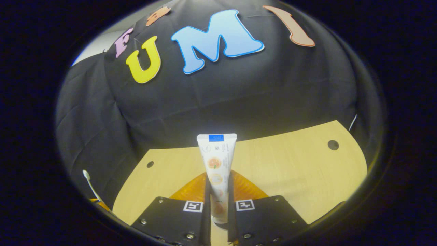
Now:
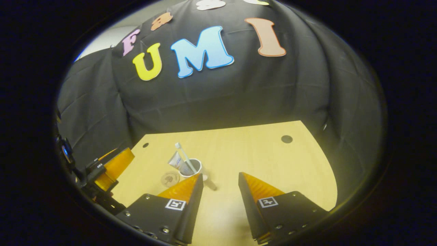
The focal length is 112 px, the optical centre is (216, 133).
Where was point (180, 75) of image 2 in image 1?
[186, 70]
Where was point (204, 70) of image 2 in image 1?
[221, 60]
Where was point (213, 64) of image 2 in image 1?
[235, 51]
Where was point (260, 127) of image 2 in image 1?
[300, 133]
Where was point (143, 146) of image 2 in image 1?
[147, 166]
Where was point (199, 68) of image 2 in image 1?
[214, 58]
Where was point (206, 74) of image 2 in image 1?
[224, 66]
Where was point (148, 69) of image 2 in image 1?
[144, 68]
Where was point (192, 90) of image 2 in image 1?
[206, 88]
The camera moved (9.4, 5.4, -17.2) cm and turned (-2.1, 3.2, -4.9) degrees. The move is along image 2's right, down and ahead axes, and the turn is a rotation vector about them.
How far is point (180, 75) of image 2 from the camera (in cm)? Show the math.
In image 1: (186, 70)
Lens distortion: too large to triangulate
Estimated depth ≈ 57.0 cm
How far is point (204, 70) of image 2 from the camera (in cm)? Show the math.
In image 1: (221, 60)
Lens distortion: too large to triangulate
Estimated depth ≈ 50.9 cm
